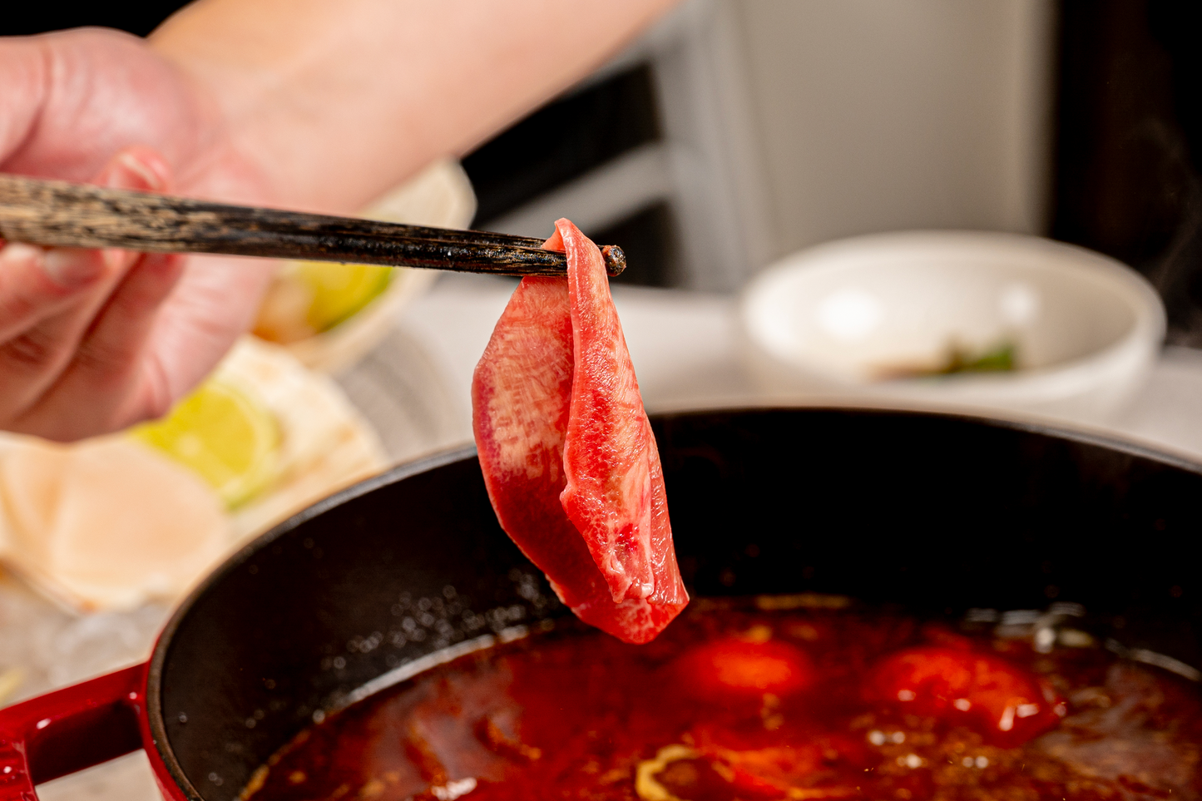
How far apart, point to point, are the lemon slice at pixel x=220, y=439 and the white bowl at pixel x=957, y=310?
Roughly 10.1 inches in a straight line.
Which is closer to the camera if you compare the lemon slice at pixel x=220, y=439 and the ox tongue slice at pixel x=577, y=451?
The ox tongue slice, it seems.
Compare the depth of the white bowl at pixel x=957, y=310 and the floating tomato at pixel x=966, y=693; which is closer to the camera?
That's the floating tomato.
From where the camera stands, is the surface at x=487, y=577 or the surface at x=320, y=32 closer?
The surface at x=487, y=577 is in front.
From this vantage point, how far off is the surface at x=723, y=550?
The surface at x=723, y=550 sits about 15.6 inches away.
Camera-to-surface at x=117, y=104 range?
16.3 inches, roughly.
